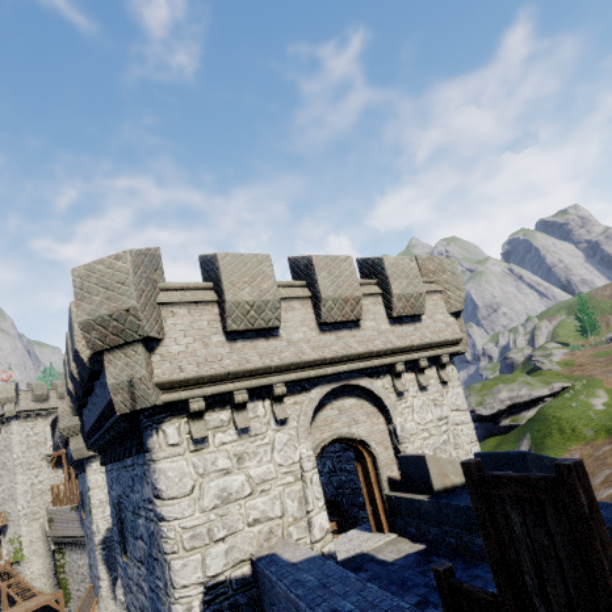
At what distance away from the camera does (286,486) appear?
9594mm

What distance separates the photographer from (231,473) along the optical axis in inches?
359

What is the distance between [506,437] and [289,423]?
4953 cm

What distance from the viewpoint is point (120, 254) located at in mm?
8702

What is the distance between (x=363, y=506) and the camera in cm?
1560

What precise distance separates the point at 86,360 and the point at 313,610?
770 cm

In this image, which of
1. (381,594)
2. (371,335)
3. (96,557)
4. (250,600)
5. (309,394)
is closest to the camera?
(381,594)

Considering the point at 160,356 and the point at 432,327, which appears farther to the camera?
the point at 432,327

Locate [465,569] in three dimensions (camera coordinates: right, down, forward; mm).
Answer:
(3075, 5089, 7624)

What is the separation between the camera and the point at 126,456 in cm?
1018

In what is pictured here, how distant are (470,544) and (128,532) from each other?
386 inches

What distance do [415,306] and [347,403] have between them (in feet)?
11.8

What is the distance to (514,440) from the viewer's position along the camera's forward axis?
154 ft

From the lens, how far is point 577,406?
43288 millimetres

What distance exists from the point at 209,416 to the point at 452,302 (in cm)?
871

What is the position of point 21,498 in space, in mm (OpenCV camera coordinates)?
(-28126, 19266, 42007)

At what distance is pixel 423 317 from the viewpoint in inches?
517

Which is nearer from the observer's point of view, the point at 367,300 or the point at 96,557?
the point at 367,300

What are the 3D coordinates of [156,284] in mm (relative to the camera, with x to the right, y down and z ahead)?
(-3204, -424, 9320)

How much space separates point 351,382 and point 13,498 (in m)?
46.6

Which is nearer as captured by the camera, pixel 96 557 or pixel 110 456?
pixel 110 456

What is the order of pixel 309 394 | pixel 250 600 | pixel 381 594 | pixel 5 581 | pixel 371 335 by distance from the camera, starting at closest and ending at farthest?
pixel 381 594 < pixel 250 600 < pixel 309 394 < pixel 371 335 < pixel 5 581

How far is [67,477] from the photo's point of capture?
4376 centimetres
